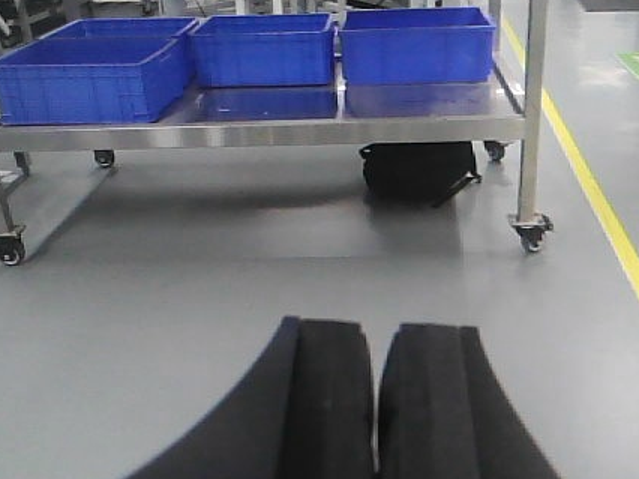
[request] What depth would a depth sensor at the camera report for the point at <554, 410>?
[a] 1.45 m [b] 2.12 m
[reply] a
[request] For this image, determine the depth of the point at <533, 174>.
[a] 3.23 m [b] 1.88 m [c] 1.10 m [d] 0.64 m
[reply] b
[request] Would you say the point at <182, 242> sits under 2.9 m away from the camera?
[a] No [b] Yes
[reply] b
[request] depth from camera for the point at <308, 254>
[a] 5.39 m [b] 3.32 m [c] 2.05 m
[reply] c
[request] Which of the two, the point at <384, 77> or the point at <633, 150>, is further from the camera?
[a] the point at <384, 77> [b] the point at <633, 150>
[reply] b
